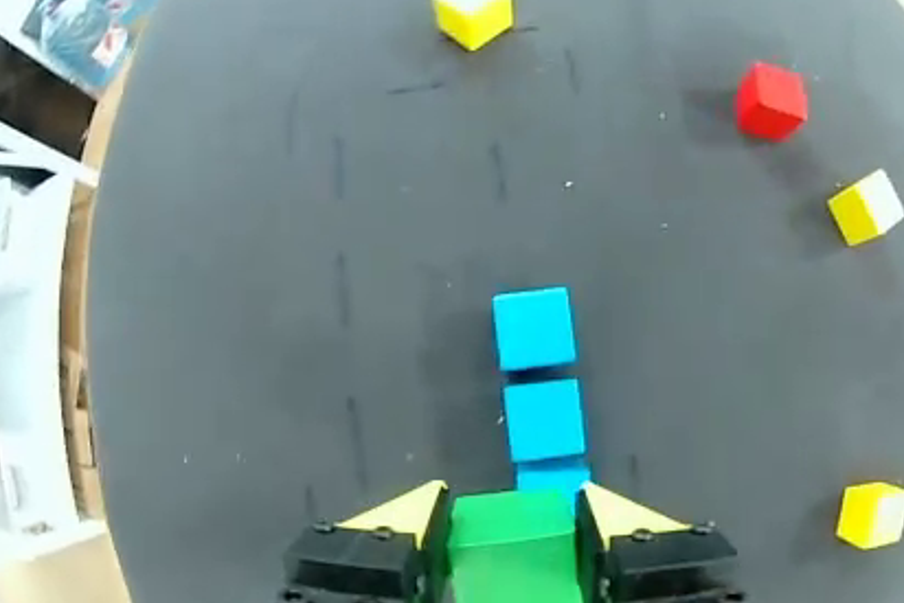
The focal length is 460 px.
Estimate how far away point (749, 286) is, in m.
0.214
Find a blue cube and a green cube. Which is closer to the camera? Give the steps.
Blue cube: pixel (532, 321), depth ≈ 18.5 cm
Green cube: pixel (514, 536), depth ≈ 9.3 cm
Compare the depths: 9.3 < 18.5
Closer to the camera: green cube
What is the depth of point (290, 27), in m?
0.239
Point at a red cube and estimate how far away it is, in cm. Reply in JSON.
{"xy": [771, 101], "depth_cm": 19.3}
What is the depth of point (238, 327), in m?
0.218
